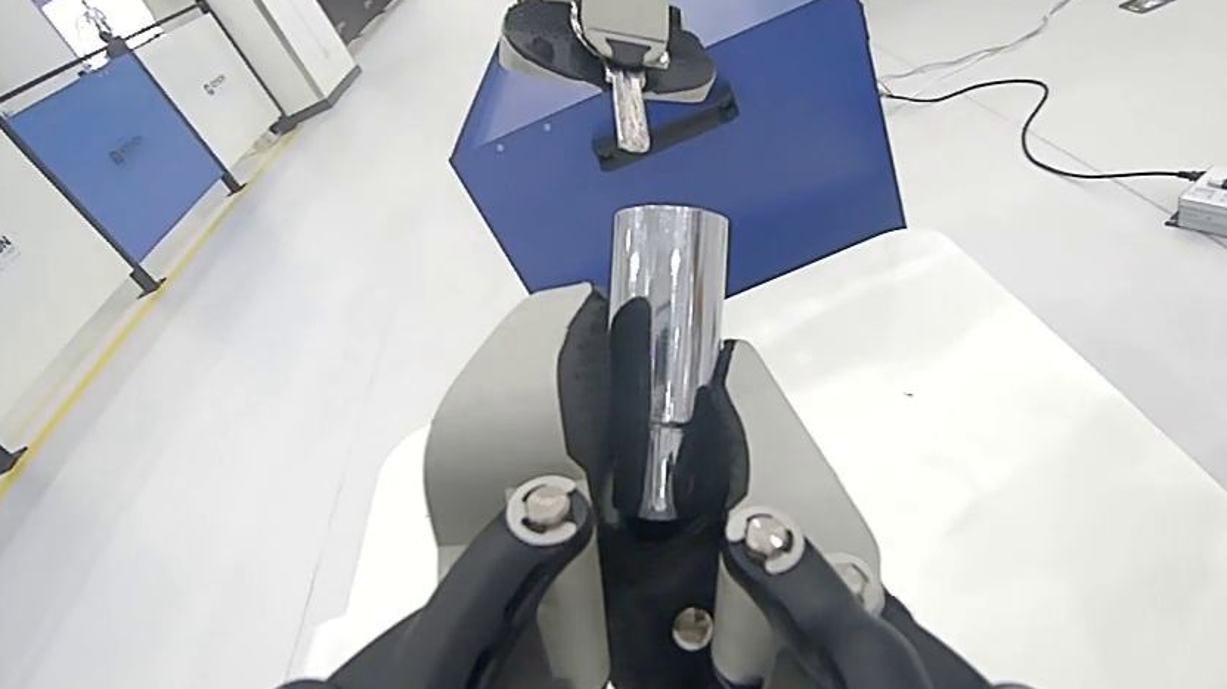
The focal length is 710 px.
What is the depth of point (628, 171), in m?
0.687
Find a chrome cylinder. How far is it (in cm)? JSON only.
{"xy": [669, 253], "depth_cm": 11.5}
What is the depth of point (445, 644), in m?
0.072
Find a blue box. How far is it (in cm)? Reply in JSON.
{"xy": [801, 171], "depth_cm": 70.1}
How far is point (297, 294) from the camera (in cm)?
296.8
